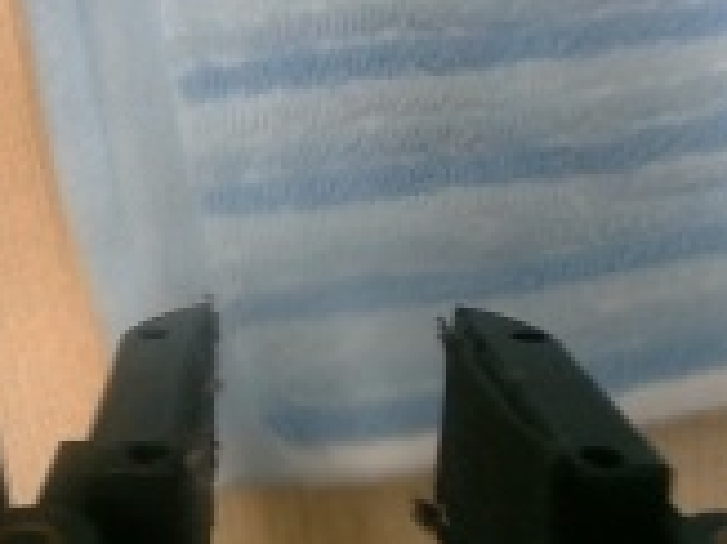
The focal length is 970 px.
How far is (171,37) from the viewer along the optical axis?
0.162 metres

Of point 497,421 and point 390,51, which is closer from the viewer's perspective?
point 497,421

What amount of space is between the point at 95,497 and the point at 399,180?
0.102 meters

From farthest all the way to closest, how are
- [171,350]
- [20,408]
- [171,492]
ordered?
[20,408] → [171,350] → [171,492]

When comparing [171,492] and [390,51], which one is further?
[390,51]

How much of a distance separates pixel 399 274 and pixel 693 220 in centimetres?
5.2

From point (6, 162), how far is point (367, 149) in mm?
60

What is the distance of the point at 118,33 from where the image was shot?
161 mm

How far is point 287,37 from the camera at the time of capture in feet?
0.542

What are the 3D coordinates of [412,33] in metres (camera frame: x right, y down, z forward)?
(0.007, -0.040, 0.169)

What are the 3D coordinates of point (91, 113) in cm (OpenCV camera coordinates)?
(-4.6, -2.6, 15.9)

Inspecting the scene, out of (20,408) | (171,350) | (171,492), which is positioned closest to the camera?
(171,492)

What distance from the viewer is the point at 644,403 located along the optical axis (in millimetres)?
174

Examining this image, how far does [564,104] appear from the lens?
173 millimetres

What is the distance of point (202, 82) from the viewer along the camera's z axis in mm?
163

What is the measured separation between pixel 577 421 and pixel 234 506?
0.091m

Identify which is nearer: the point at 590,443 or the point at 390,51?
the point at 590,443

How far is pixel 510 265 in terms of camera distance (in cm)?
17.1

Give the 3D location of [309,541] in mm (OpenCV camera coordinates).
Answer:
(-9, 46, 164)

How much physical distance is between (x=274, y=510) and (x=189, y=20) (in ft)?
0.275

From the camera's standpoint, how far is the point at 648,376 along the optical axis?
6.85 inches

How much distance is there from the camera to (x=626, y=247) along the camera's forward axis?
6.85 inches

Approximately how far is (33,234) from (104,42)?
34mm
